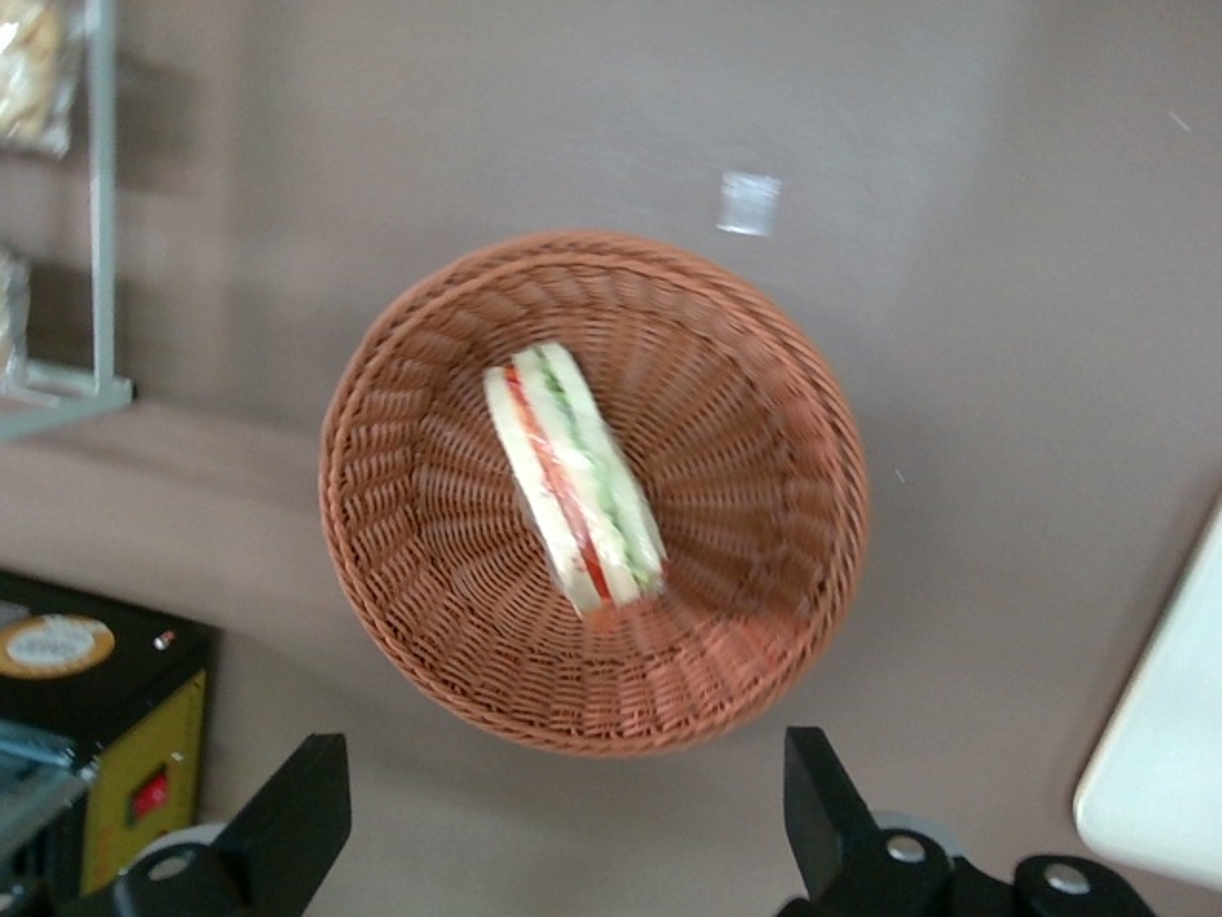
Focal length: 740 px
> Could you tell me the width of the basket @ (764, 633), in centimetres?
29.3 cm.
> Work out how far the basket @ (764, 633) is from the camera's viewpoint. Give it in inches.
16.7 in.
